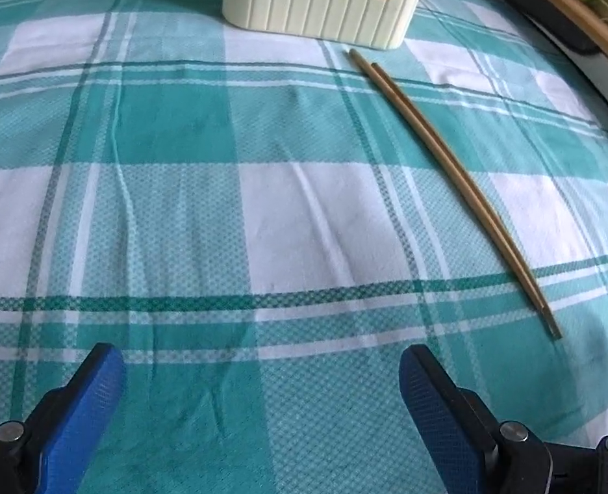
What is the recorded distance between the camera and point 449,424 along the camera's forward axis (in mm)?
82

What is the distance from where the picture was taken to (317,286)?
177 mm

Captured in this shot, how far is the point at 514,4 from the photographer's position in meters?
0.539

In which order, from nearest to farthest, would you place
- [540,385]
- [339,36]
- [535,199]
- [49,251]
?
[49,251], [540,385], [535,199], [339,36]

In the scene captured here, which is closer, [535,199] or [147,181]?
[147,181]

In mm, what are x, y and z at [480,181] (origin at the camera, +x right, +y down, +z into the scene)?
(119, -43, 248)

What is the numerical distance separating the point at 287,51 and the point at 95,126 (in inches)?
6.11

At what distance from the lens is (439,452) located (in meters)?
0.085

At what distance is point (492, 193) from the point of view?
245mm

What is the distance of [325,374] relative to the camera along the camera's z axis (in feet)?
0.512

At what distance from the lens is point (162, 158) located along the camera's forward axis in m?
0.196

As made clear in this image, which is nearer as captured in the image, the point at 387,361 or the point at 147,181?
the point at 387,361

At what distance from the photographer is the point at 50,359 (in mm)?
130

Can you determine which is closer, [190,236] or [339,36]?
[190,236]

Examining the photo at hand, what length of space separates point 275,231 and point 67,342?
0.105 metres

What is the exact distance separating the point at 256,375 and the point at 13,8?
39.6 centimetres

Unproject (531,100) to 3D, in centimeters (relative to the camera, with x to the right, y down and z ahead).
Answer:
(24.0, -14.8, 34.8)

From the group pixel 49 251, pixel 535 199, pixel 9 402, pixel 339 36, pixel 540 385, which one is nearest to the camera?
pixel 9 402

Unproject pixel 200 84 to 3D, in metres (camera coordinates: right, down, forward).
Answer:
(-0.064, -0.104, 0.235)

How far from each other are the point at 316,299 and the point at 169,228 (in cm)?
7.4

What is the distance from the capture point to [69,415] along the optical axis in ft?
0.236

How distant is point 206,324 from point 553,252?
0.221m

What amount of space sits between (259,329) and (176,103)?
0.147 m
